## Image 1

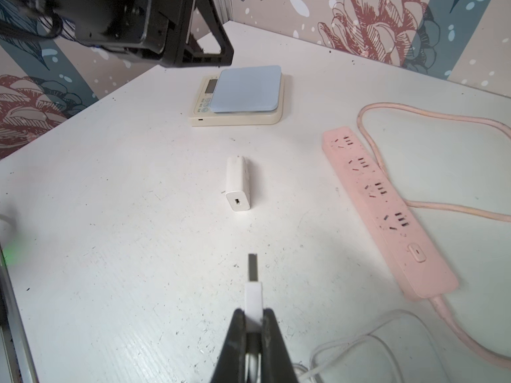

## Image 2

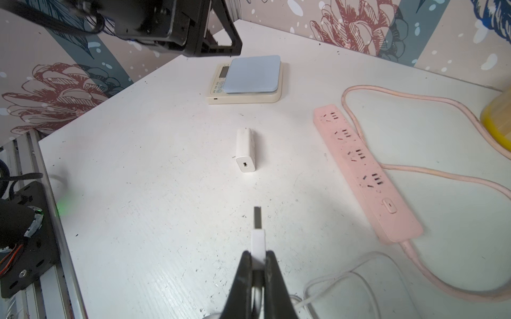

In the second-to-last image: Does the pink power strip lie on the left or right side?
Right
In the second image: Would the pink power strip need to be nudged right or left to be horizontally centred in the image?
Left
